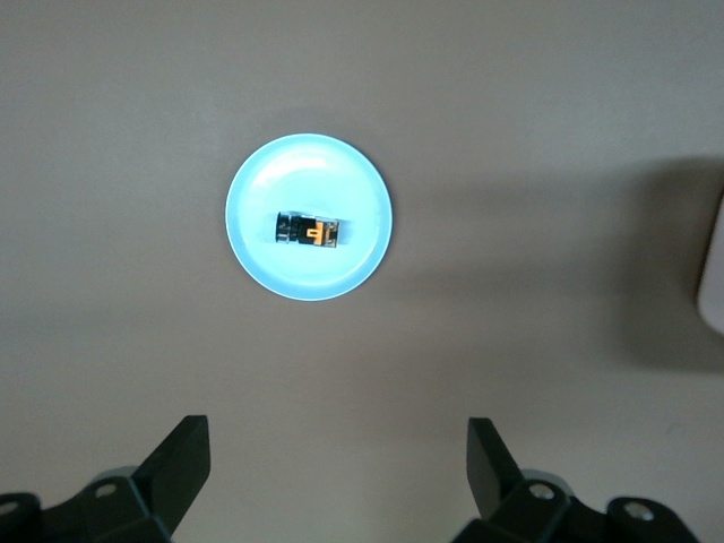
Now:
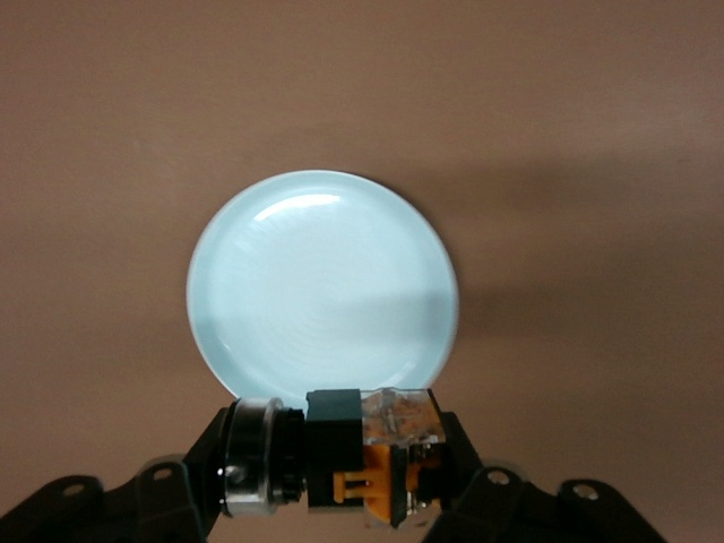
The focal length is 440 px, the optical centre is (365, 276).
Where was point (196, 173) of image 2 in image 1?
[231, 135]
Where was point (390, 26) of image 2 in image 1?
[354, 47]
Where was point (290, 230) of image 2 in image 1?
[291, 172]
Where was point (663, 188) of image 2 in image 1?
[517, 150]
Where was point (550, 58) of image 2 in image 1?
[449, 70]
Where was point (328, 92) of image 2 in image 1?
[316, 86]
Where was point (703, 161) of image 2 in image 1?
[539, 135]
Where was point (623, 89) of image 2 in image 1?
[492, 90]
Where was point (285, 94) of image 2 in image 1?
[289, 86]
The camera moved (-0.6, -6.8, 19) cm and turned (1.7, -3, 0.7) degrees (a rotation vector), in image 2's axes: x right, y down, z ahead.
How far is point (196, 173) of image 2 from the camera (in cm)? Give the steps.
In image 1: (231, 135)
Lens distortion: small
With the camera's turn undone = (231, 135) rotated by (-1.7, 3, -0.7) degrees = (255, 153)
Disparity in x = 255 - 196 = 59 px
Pixels from centre = 255 - 365 = -110 px
Depth = (focal length * move right - pixels from centre * move ahead) / disparity = (440 * (-0.6) - (-110) * 19) / 59 = (-264 - (-2090)) / 59 = 1826 / 59 = 30.9 cm
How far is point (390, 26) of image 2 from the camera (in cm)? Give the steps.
In image 1: (354, 47)
Lens distortion: small
With the camera's turn undone = (354, 47) rotated by (-1.7, 3, -0.7) degrees = (374, 63)
Disparity in y = 63 - 26 = 37 px
Pixels from centre = 63 - 276 = -213 px
Depth = (focal length * move down - pixels from centre * move ahead) / disparity = (440 * (-6.8) - (-213) * 19) / 37 = (-2992 - (-4047)) / 37 = 1055 / 37 = 28.5 cm
